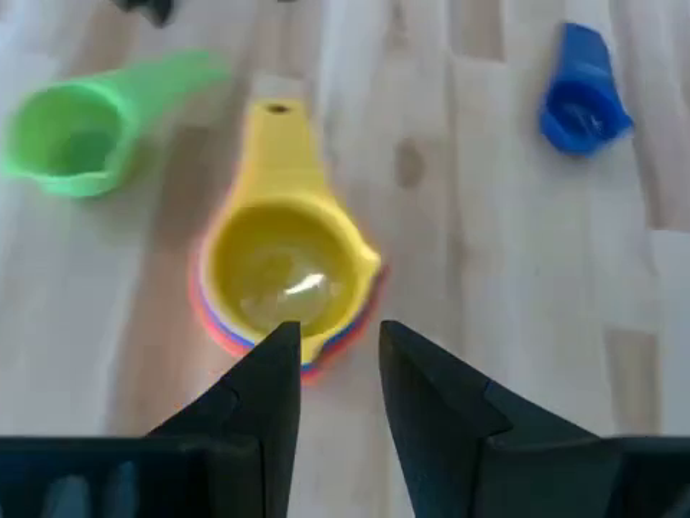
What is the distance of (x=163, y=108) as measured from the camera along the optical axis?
0.261 meters

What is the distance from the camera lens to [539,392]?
0.862 feet

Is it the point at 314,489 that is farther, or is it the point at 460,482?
the point at 314,489

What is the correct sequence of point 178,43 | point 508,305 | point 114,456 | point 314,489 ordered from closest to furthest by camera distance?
point 114,456 < point 314,489 < point 508,305 < point 178,43

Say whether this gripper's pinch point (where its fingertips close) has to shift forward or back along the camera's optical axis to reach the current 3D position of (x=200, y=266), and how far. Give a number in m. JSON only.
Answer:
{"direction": "forward", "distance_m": 0.084}

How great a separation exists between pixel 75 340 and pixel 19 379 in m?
0.032

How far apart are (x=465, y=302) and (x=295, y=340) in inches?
7.82

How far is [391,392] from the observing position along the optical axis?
9.6cm

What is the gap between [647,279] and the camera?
300 mm

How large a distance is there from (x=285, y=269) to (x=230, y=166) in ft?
0.324

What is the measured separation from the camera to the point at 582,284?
0.957 feet

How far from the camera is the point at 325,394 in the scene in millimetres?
244

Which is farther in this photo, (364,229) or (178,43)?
(178,43)

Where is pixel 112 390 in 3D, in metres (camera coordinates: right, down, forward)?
(-0.119, 0.067, 0.227)

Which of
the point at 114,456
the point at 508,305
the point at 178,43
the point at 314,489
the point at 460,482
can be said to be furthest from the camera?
the point at 178,43

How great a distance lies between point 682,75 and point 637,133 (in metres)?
0.075

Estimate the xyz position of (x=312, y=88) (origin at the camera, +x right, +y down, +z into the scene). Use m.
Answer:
(-0.022, -0.115, 0.315)

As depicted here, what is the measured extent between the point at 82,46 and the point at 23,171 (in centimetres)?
12.2

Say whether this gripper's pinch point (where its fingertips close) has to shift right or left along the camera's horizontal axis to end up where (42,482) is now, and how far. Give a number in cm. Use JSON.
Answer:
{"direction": "left", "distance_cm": 2.3}

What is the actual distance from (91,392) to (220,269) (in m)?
0.102

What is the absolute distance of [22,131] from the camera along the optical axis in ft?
0.783

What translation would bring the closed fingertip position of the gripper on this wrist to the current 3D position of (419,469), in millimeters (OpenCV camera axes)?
(13, 17, -27)

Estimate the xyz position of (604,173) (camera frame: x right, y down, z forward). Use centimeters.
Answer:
(17.2, -5.7, 32.6)

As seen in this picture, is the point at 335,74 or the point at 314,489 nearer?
the point at 314,489

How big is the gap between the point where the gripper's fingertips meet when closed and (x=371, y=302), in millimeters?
96

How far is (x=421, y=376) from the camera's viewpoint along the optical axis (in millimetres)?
79

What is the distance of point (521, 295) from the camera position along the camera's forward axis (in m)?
0.282
